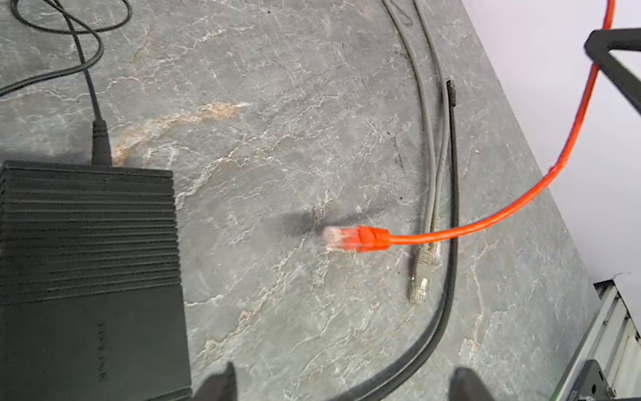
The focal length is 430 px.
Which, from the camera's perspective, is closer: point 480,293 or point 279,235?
point 279,235

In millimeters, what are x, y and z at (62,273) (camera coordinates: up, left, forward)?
(-25, 96, 169)

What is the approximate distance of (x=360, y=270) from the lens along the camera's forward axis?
12.31 inches

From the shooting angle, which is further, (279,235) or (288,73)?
(288,73)

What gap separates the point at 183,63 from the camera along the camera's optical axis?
268 mm

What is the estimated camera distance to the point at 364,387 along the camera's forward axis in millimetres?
283

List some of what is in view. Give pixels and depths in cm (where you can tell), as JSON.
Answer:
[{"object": "black cable", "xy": [416, 358]}, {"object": "black switch", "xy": [81, 306], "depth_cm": 17.1}]

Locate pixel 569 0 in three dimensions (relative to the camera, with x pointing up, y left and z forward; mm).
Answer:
(288, -384, 631)

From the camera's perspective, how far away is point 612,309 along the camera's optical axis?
63.9 cm

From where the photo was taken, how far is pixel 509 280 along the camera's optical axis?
1.500 ft

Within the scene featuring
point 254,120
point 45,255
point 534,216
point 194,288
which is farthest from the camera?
point 534,216

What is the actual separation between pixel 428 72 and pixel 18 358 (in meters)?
0.45

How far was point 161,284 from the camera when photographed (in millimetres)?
192

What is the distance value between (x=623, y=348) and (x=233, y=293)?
610 mm

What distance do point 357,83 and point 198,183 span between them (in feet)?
0.64

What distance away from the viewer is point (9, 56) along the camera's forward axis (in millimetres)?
203

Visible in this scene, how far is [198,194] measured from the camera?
0.25 meters

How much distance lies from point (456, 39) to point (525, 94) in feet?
0.59
